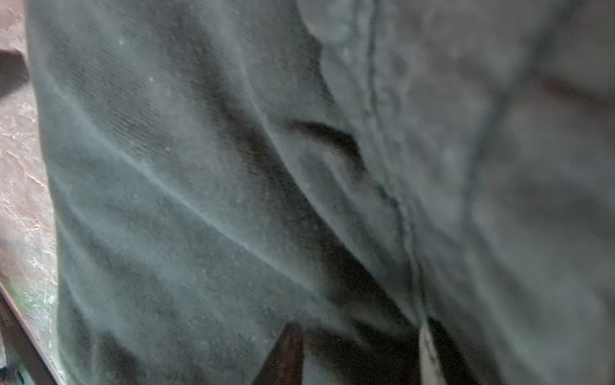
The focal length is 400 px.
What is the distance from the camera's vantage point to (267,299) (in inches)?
4.73

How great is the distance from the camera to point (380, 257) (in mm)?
100

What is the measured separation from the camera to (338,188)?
9.8 cm

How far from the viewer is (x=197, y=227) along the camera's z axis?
126mm

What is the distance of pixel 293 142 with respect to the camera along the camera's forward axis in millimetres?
98

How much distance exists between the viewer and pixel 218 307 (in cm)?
13.0

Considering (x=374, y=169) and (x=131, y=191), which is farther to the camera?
(x=131, y=191)

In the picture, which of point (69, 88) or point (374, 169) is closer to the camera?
point (374, 169)

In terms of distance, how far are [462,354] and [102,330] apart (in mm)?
128

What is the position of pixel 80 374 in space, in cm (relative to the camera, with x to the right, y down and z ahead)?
(-8.2, 6.0, 17.1)

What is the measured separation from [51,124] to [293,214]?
0.308 feet

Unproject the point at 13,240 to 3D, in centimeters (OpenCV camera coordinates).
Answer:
(-24.0, 3.2, 37.4)

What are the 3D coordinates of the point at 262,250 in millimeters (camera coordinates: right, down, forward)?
(-11, 13, 110)

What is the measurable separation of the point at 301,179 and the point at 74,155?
0.280ft

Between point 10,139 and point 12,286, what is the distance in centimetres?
12.0

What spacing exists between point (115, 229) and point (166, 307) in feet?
0.096

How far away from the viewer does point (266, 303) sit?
0.396 ft

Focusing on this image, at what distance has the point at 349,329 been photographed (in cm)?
11.0

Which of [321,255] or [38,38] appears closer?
[321,255]

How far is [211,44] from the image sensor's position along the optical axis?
0.098 meters
